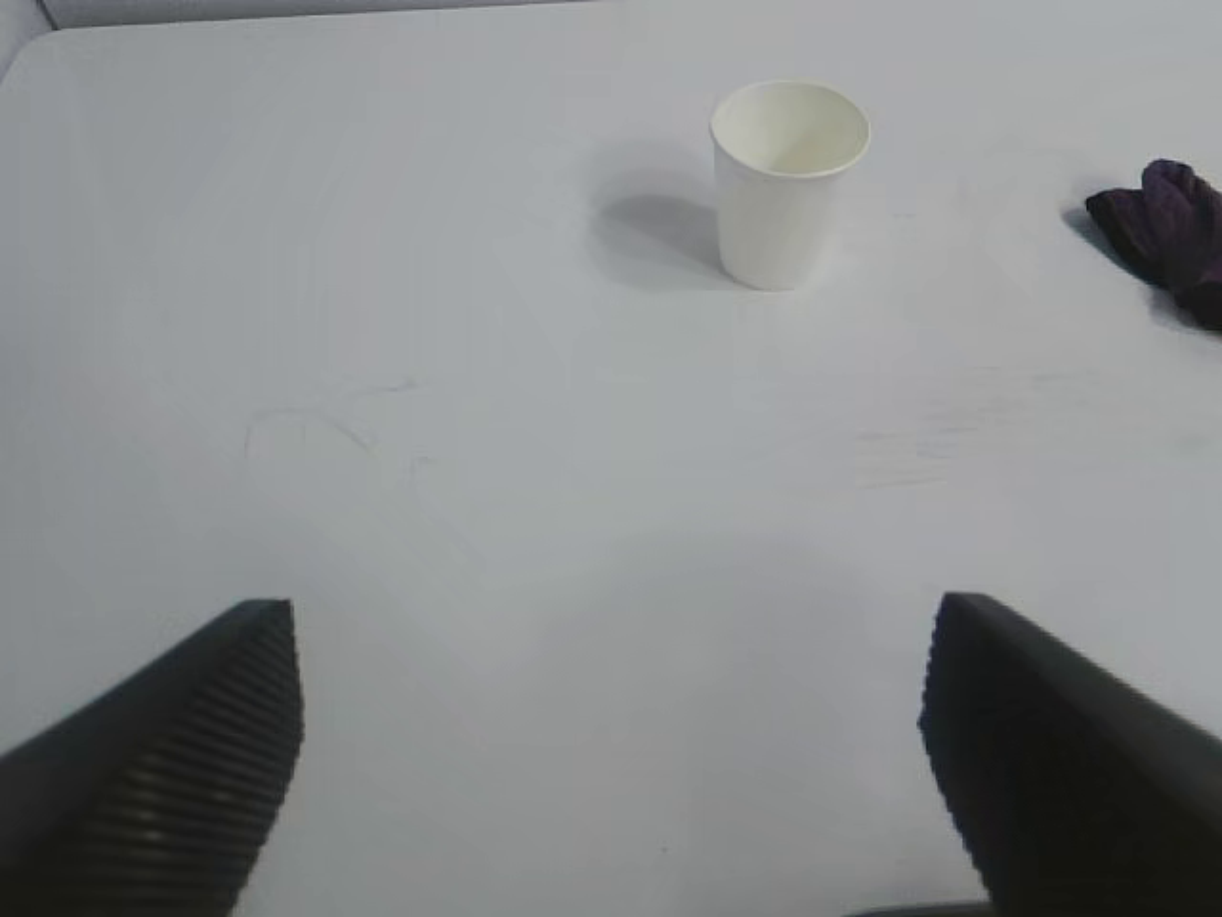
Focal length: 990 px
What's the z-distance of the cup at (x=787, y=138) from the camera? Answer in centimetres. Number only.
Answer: 49.4
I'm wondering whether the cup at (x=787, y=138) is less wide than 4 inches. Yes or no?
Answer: Yes.
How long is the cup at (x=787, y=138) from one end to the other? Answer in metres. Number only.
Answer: 0.096
